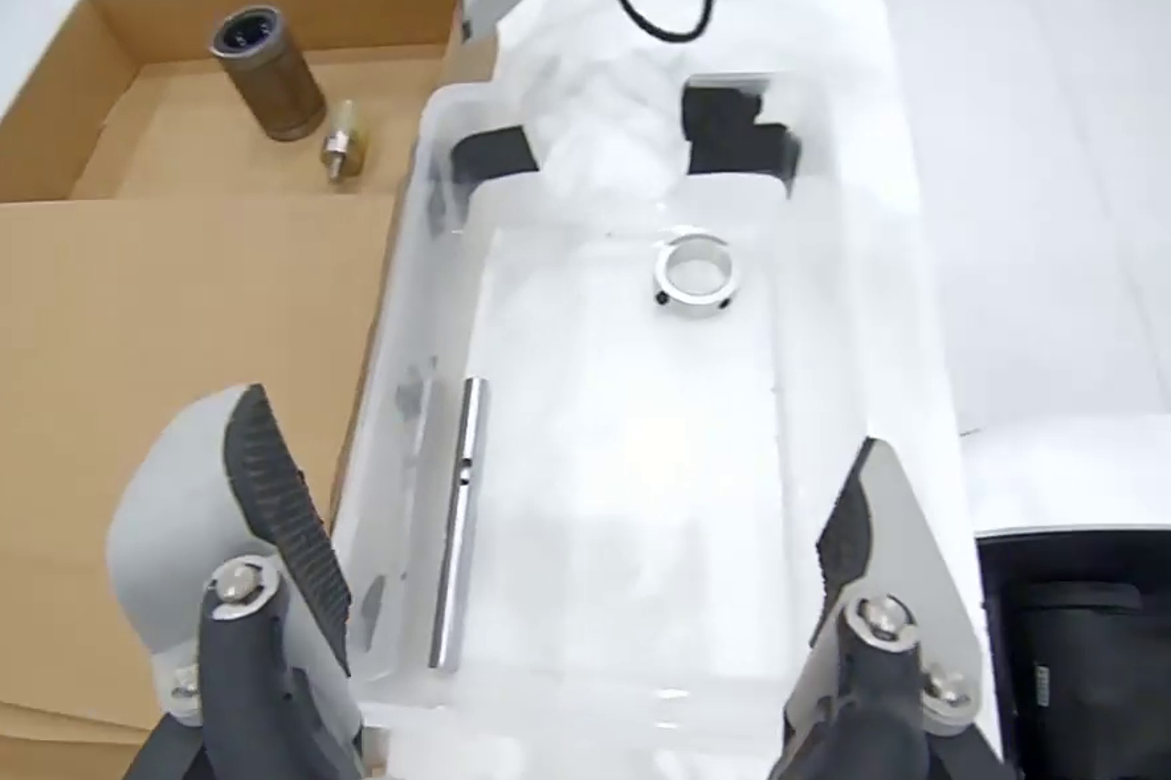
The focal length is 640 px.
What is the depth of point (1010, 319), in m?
1.074
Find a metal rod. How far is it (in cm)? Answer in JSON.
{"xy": [469, 442], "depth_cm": 33.7}
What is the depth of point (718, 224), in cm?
39.2
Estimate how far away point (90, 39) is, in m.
0.465
